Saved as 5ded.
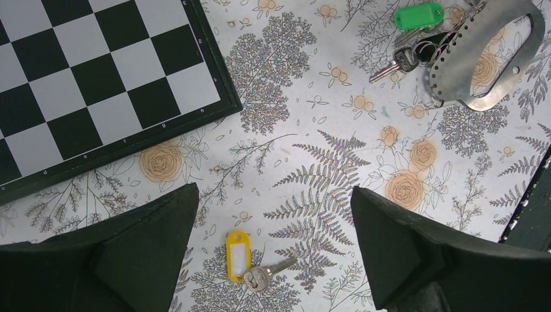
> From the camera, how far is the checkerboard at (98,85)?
23.5 cm
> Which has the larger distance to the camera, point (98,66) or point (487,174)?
Point (487,174)
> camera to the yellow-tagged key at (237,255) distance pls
26.0 cm
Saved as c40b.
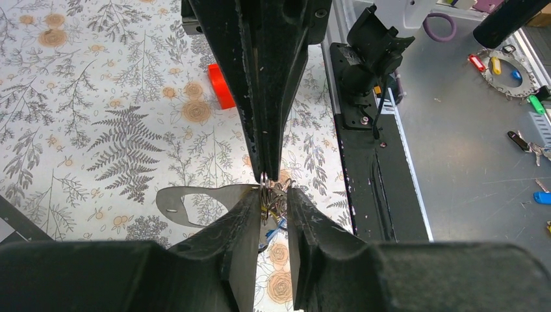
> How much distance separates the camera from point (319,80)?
52.6 cm
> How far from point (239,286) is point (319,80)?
49.2 cm
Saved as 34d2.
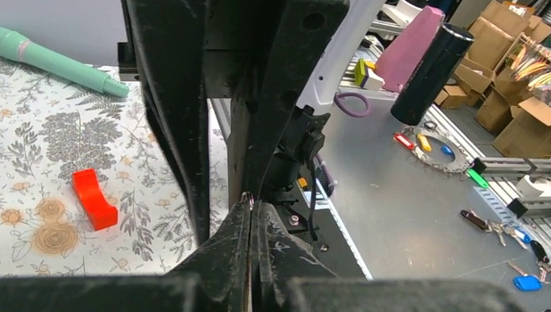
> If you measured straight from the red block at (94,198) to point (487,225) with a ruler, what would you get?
61.2 cm
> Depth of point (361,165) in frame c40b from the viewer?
46.5 cm
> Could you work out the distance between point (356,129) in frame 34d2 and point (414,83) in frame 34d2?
16.7 cm
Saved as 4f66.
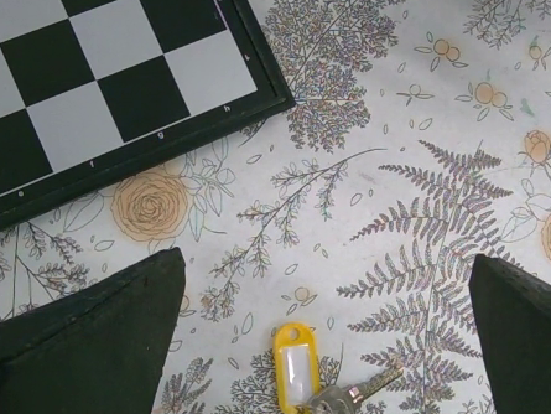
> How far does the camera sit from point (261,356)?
27.9 cm
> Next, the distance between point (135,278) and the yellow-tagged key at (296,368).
17.0 cm
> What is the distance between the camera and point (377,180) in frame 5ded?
27.4 cm
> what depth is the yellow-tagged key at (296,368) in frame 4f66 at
27.3 cm
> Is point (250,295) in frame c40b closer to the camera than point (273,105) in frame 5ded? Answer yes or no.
Yes
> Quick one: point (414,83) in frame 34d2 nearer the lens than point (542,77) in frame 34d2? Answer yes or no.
Yes
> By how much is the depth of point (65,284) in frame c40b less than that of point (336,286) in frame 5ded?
24.3 cm
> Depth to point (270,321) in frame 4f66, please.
28.1 cm
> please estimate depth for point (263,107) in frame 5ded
26.6 cm
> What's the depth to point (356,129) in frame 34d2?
77.1 cm
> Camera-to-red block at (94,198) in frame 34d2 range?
43.8 cm
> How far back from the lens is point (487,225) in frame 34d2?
65.3 cm
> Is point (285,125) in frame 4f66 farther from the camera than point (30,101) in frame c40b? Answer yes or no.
No
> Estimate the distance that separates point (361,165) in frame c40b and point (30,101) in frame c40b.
50.9 cm
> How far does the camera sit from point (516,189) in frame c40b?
51.0 cm
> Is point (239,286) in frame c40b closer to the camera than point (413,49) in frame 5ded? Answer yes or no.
Yes
